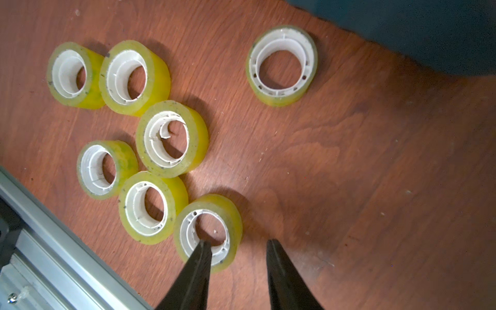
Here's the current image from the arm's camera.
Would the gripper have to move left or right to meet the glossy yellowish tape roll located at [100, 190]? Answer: left
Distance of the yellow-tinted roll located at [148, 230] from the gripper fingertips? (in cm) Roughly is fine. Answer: 7
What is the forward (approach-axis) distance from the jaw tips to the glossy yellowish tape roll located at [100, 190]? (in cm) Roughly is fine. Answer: 5
